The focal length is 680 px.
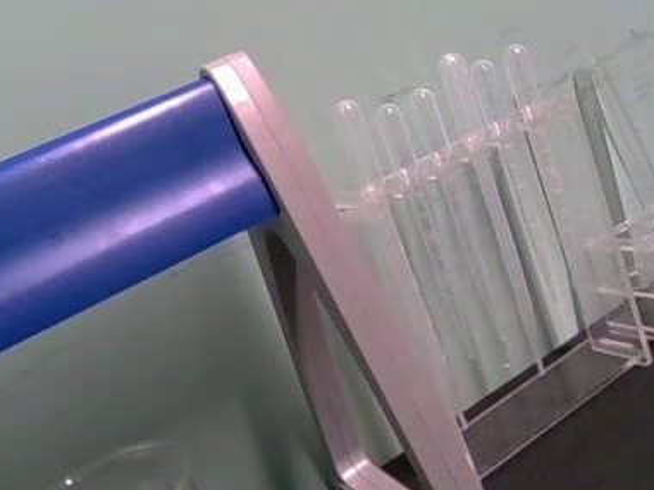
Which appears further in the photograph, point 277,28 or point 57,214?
point 277,28

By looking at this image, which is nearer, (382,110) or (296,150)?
(296,150)

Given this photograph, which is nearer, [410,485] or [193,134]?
[193,134]

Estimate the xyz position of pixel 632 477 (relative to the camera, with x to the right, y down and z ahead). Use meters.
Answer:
(0.175, 0.133, 0.395)

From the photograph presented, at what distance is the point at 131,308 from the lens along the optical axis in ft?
1.39

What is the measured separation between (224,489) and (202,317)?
119 mm

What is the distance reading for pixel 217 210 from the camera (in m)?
0.28

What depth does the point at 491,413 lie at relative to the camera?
1.619 ft

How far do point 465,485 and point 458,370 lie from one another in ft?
0.63

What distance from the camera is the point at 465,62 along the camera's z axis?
0.52m

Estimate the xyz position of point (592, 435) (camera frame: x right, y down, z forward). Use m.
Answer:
(0.169, 0.122, 0.439)

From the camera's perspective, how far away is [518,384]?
514mm

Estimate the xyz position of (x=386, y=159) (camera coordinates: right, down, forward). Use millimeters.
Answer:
(42, -62, 492)

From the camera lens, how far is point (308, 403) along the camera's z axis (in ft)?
1.41

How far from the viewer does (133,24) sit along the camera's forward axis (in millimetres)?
422

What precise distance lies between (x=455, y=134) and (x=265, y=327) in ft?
0.66

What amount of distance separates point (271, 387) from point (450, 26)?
0.30 m

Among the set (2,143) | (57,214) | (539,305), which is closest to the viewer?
(57,214)

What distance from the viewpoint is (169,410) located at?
1.434 feet

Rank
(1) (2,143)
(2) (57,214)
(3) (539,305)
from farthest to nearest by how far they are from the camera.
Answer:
(3) (539,305), (1) (2,143), (2) (57,214)

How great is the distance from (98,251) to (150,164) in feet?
0.14

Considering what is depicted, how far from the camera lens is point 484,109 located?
0.52m

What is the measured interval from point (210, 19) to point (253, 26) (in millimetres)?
30
